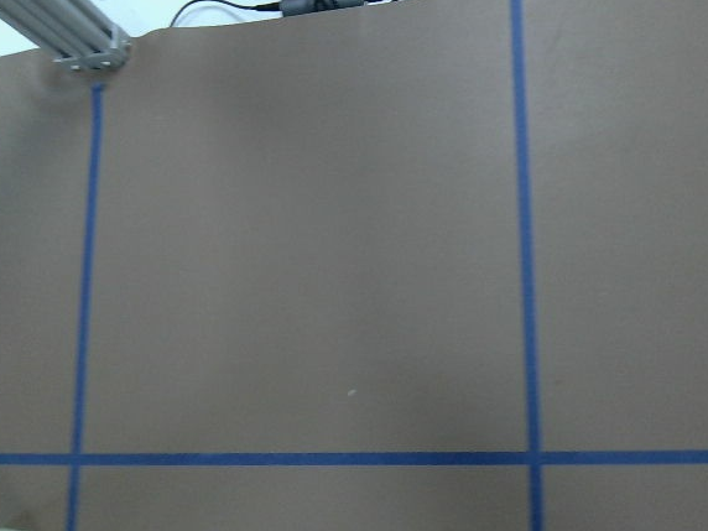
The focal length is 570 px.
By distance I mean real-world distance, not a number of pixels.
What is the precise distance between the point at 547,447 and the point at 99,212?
17.69 inches

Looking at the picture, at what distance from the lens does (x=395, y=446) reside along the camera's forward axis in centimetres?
46.9

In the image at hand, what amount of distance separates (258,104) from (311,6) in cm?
13.1

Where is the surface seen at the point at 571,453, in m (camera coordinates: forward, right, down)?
(0.446, 0.169, 0.146)

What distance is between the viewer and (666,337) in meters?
0.45

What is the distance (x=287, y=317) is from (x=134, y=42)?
31.5 cm

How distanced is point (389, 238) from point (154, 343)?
232 mm

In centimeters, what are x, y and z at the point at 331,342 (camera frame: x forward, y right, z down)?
(49.0, -2.0, 6.6)

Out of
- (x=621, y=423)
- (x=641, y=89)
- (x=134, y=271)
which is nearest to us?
(x=621, y=423)

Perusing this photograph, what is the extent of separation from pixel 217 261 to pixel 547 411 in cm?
30.8

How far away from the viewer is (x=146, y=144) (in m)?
0.55

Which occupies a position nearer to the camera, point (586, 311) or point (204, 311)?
point (586, 311)

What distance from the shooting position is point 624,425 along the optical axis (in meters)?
0.44

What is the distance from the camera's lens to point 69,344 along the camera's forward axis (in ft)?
1.74

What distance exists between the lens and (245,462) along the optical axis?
48.8 centimetres

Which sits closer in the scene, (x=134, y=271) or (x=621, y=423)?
(x=621, y=423)

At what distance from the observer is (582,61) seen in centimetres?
48.5

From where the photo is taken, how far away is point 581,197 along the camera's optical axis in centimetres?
47.0

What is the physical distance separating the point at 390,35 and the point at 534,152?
0.17 m

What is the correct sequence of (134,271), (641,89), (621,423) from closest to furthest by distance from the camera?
1. (621,423)
2. (641,89)
3. (134,271)

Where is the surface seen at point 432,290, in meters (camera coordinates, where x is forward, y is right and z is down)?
(0.481, 0.066, 0.021)

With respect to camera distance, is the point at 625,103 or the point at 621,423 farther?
the point at 625,103

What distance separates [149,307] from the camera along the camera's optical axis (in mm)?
523
